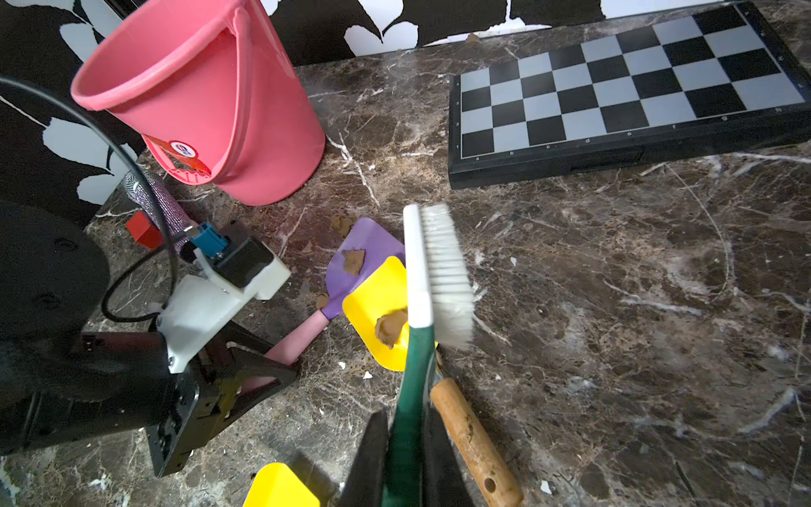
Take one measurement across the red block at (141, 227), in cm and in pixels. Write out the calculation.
Actual span ≈ 6.2 cm
Endpoints: (132, 216), (156, 247)
Span in pixels = sqrt((156 - 132)^2 + (247 - 216)^2) = 39 px
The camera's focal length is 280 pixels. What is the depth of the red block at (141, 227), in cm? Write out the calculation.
Depth = focal length * actual span / span in pixels = 280 * 6.2 / 39 = 44.5 cm
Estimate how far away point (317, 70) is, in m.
0.514
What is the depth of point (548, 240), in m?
0.259
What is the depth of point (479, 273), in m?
0.265
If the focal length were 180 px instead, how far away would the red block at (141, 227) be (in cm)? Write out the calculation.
Depth = focal length * actual span / span in pixels = 180 * 6.2 / 39 = 28.6 cm
